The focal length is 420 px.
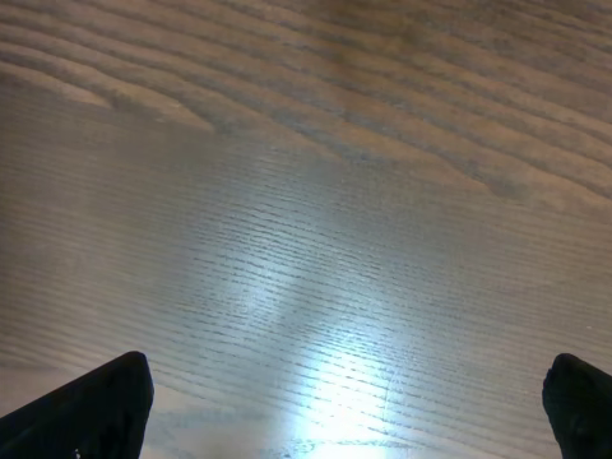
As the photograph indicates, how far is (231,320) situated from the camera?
0.27 m

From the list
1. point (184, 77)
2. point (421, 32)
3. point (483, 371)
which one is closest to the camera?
point (421, 32)

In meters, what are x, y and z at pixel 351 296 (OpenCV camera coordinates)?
(0.029, 0.041, 0.256)

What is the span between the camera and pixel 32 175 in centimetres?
26.2

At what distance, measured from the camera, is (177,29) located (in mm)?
229

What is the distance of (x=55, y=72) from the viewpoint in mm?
244

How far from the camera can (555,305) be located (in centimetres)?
24.0

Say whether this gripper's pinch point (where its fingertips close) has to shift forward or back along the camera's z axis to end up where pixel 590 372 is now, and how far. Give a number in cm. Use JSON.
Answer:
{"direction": "back", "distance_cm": 2.1}

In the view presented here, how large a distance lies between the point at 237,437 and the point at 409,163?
0.725 feet

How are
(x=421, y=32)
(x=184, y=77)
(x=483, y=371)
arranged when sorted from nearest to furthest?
(x=421, y=32), (x=184, y=77), (x=483, y=371)

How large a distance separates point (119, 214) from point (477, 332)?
0.23m

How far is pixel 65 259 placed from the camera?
0.901ft

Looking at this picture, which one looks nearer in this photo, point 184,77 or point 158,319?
point 184,77

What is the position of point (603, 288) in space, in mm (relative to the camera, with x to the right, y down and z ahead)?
(180, 36, 233)

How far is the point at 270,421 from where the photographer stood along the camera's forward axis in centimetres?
28.7

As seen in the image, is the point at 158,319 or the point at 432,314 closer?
the point at 432,314

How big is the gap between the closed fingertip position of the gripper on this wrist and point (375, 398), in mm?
198

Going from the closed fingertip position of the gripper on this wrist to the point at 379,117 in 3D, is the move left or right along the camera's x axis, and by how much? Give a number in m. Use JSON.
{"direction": "right", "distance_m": 0.033}

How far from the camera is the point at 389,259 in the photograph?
246 mm

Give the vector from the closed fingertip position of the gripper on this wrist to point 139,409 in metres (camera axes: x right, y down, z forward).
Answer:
(-0.045, 0.007, 0.001)

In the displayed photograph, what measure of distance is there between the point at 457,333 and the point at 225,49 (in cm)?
21.6

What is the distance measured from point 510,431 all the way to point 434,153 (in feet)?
0.64

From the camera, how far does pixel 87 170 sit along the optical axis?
25.7 cm

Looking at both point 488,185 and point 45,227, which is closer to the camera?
point 488,185

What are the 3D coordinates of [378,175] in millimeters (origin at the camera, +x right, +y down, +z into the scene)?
(42, -31, 234)

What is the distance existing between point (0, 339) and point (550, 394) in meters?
0.34

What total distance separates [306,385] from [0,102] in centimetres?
25.1
